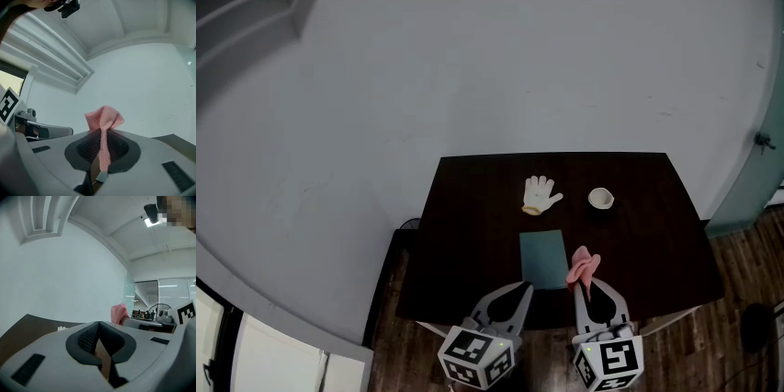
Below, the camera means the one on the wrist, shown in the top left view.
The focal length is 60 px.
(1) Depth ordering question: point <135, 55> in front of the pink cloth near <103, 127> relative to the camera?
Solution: no
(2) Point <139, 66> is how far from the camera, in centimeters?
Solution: 85.0 centimeters
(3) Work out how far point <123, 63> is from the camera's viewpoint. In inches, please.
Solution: 40.2 inches
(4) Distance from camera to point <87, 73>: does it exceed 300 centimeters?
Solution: no
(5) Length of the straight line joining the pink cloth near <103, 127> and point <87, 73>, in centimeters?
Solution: 147.3 centimeters
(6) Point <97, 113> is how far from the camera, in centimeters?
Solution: 11.8 centimeters
